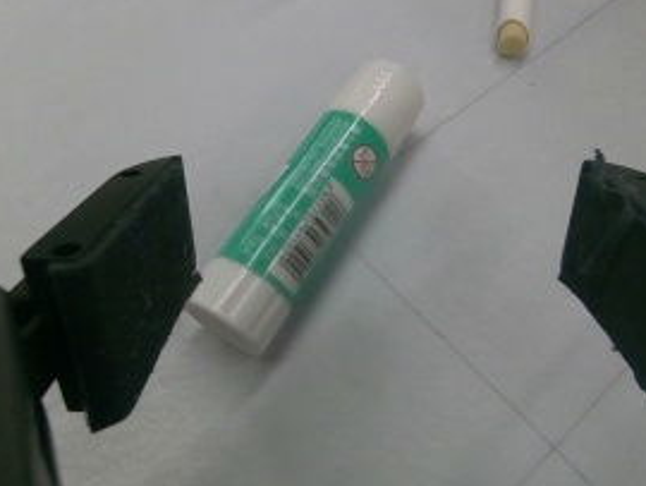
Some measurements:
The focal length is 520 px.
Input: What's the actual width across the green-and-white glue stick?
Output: Approx. 2.2 centimeters.
